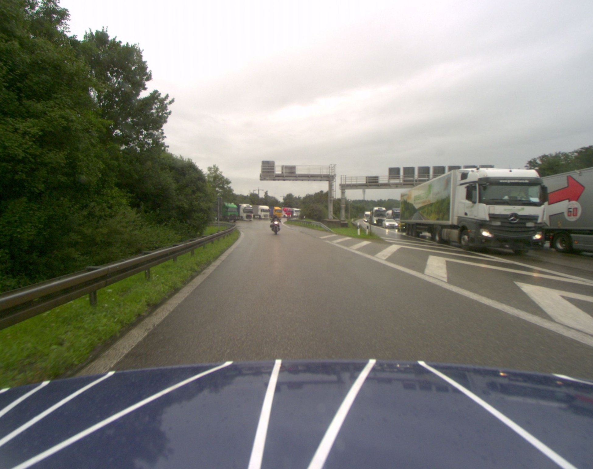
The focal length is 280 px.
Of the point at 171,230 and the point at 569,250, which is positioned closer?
the point at 569,250

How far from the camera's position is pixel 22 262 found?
26.7 feet

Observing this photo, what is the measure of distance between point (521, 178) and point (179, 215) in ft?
68.4

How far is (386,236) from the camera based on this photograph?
2035 cm

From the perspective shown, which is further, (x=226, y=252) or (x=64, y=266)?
(x=226, y=252)

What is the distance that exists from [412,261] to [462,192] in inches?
265

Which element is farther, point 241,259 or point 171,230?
point 171,230

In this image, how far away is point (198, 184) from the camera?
2256cm

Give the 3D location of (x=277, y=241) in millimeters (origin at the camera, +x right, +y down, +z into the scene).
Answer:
(-1217, 384, 16921)

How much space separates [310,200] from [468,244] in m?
43.1

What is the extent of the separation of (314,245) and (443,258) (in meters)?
6.07

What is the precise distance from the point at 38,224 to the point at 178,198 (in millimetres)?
14116

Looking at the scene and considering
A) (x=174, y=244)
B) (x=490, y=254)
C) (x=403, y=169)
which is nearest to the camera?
(x=490, y=254)

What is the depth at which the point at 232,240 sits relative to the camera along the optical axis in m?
18.0

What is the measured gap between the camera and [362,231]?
23328mm

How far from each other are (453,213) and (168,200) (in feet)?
59.8

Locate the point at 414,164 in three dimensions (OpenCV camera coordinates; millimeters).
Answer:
(16221, -9762, 39522)

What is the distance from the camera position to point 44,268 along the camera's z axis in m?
9.31

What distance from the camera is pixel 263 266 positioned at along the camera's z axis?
9.23 meters

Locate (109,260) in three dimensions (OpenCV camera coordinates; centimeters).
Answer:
(-844, 118, 1204)

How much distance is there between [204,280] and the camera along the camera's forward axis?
750 cm

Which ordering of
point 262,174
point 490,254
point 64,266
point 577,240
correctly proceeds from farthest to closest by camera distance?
point 262,174 > point 577,240 > point 490,254 > point 64,266

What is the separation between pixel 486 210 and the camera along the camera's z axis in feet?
40.0
